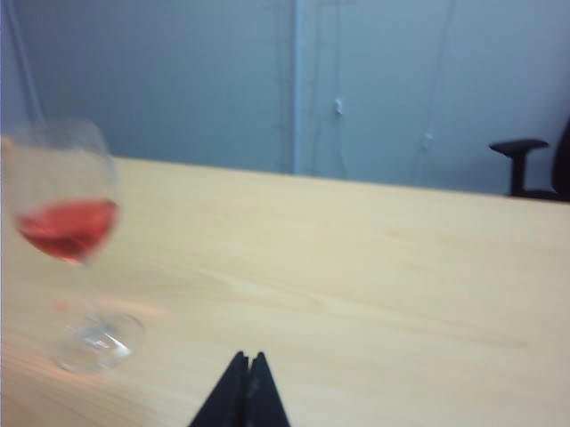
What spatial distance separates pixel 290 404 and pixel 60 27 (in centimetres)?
242.3

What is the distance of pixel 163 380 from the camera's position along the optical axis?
0.331 metres

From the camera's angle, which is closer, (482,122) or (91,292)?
(91,292)

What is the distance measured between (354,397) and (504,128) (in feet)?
5.234

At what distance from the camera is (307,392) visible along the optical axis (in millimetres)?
318

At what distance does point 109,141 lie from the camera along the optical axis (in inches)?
91.32

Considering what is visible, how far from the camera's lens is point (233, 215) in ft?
2.027

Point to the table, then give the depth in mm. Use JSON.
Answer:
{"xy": [374, 284], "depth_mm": 452}

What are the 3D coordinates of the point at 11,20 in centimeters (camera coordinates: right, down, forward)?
(-149.7, -103.3, 216.0)

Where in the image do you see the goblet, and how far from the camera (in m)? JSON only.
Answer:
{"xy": [69, 229], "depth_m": 0.295}

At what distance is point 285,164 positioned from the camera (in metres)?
2.011

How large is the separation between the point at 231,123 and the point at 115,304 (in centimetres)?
168.4

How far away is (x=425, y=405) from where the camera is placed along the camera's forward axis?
307 mm

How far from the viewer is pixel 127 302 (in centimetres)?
42.8

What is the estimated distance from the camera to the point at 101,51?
208.2 centimetres

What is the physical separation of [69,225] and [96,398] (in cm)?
13.7

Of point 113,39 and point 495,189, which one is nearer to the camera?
point 495,189

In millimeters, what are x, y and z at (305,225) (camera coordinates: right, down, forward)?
(23, 19, 587)

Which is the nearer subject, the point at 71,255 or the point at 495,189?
the point at 71,255
